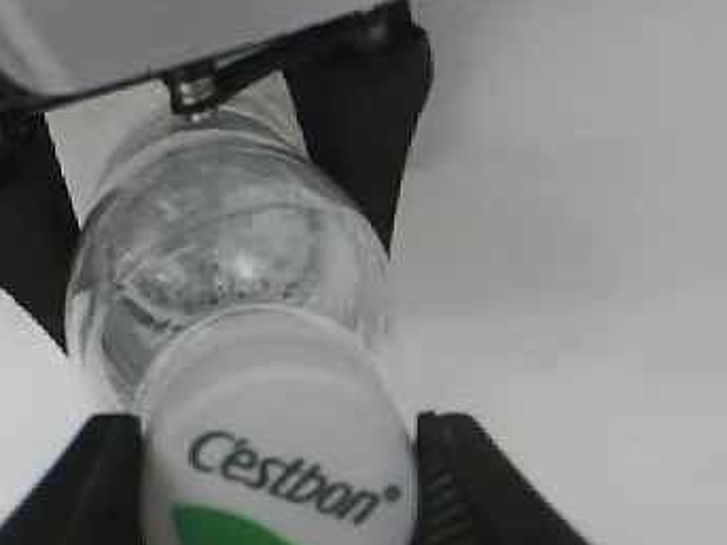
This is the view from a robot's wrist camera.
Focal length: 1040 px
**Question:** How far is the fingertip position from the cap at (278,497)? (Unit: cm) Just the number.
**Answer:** 1.1

